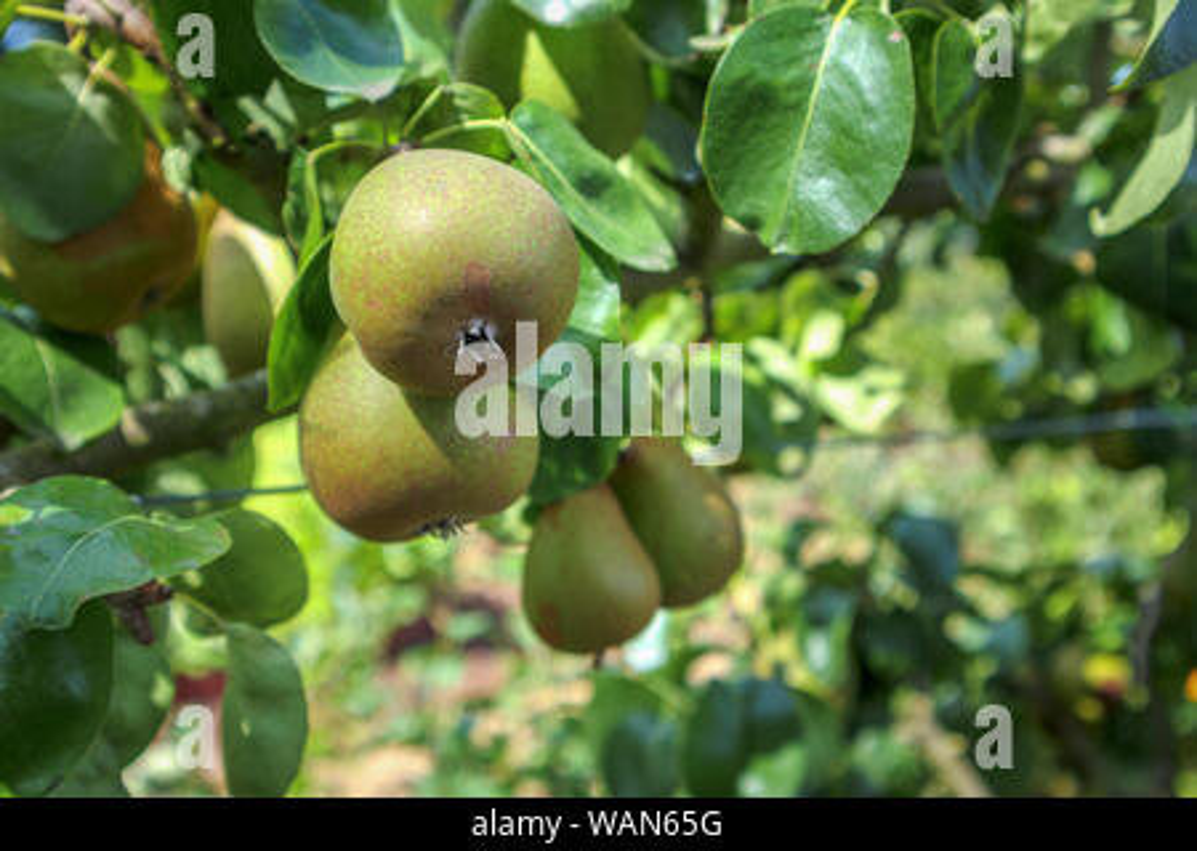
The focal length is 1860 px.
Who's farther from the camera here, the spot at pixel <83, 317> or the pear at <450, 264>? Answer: The spot at pixel <83, 317>, by depth.
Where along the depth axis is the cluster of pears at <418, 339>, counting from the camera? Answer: Somewhere near 53.2 centimetres.
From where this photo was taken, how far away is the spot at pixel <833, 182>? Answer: It's about 56.5 centimetres away.
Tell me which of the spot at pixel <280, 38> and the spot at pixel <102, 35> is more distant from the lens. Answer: The spot at pixel <102, 35> is the farther one.
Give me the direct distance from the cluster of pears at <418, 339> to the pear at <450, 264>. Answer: Looks like 2.3 centimetres.
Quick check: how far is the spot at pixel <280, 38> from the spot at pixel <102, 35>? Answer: My estimate is 12.8 centimetres.
